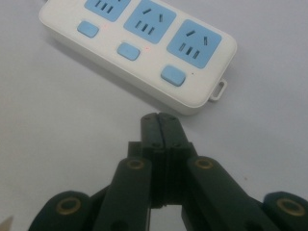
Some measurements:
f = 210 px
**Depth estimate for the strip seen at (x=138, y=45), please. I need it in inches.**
About 6.7 in.

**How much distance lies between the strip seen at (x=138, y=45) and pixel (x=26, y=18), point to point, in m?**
The distance is about 0.136 m.

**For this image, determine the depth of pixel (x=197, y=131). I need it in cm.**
18.5 cm from the camera.

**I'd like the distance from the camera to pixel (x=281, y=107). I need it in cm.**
18.9 cm from the camera.

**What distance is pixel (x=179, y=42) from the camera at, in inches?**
The camera is 6.7 in from pixel (x=179, y=42).

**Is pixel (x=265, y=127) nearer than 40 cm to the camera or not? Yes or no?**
Yes

